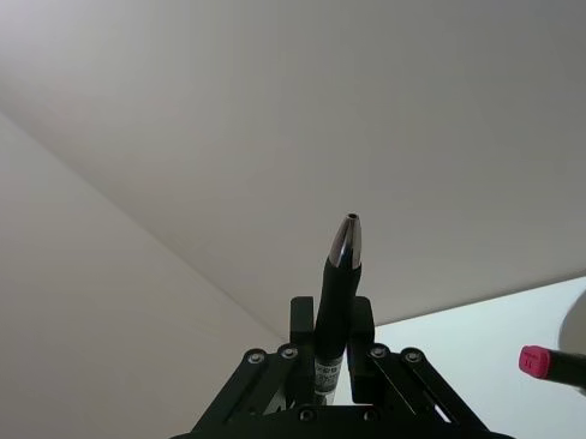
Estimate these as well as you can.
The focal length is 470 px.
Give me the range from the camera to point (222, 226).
roughly 75.2 cm
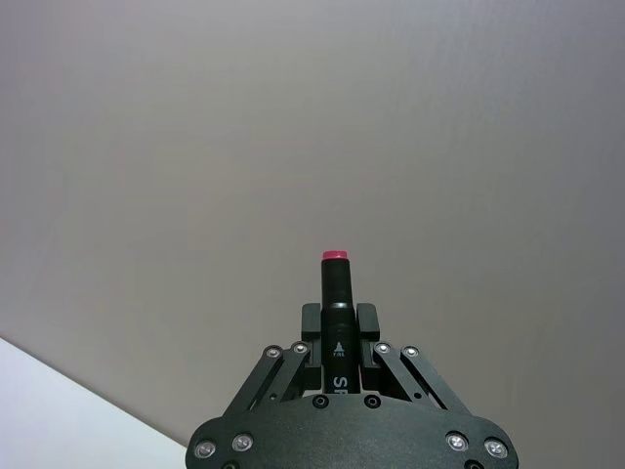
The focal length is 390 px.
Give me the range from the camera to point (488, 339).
roughly 30.1 cm
